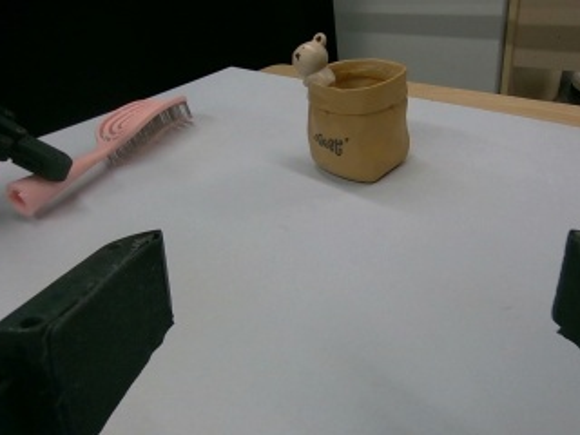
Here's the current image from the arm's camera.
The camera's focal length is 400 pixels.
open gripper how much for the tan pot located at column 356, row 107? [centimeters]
Approximately 7.5 centimeters
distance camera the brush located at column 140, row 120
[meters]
Approximately 0.424 meters
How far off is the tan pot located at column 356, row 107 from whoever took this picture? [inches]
Approximately 10.9 inches
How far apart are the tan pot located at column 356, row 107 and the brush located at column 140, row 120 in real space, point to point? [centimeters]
Approximately 26.7 centimeters
